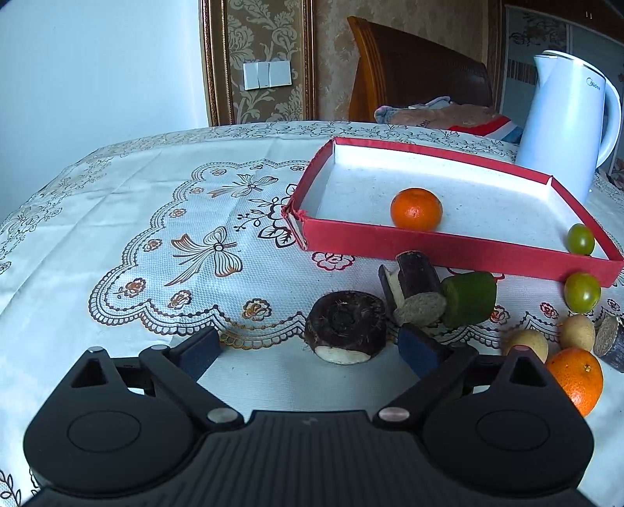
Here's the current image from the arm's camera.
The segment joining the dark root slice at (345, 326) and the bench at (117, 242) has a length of 22.3 centimetres.
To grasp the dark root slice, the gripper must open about 4.1 centimetres.
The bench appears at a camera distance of 23.1 centimetres.
